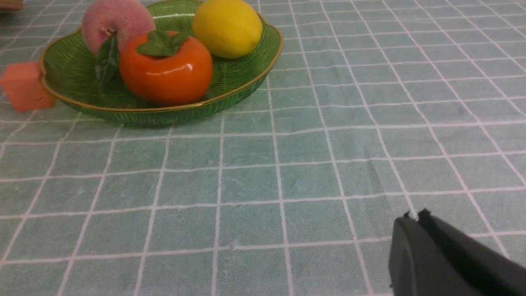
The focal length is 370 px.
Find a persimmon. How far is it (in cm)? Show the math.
Position in the image: (165, 60)
Endpoints: (119, 68), (212, 68)
Span in pixels = 212 − 119 = 93 px
Real span ≈ 8.6 cm
Distance = focal length × real span ÷ span in pixels = 370 × 8.6 ÷ 93 = 34.2 cm
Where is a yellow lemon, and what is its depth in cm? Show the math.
Position in the image: (227, 27)
Endpoints: (192, 29), (262, 29)
Span in pixels = 262 − 192 = 70 px
Real span ≈ 7.9 cm
Distance = focal length × real span ÷ span in pixels = 370 × 7.9 ÷ 70 = 41.8 cm
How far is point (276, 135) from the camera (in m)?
0.34
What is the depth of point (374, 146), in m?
0.33
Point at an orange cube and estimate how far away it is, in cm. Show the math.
Position in the image: (28, 95)
Endpoints: (14, 64), (35, 109)
Span in pixels = √((35 − 14)² + (109 − 64)²) = 50 px
Real span ≈ 4.9 cm
Distance = focal length × real span ÷ span in pixels = 370 × 4.9 ÷ 50 = 36.3 cm
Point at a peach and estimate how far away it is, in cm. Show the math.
Position in the image: (121, 17)
Endpoints: (82, 30), (151, 15)
Span in pixels = √((151 − 82)² + (30 − 15)²) = 71 px
Real span ≈ 7.4 cm
Distance = focal length × real span ÷ span in pixels = 370 × 7.4 ÷ 71 = 38.6 cm
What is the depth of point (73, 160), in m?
0.32
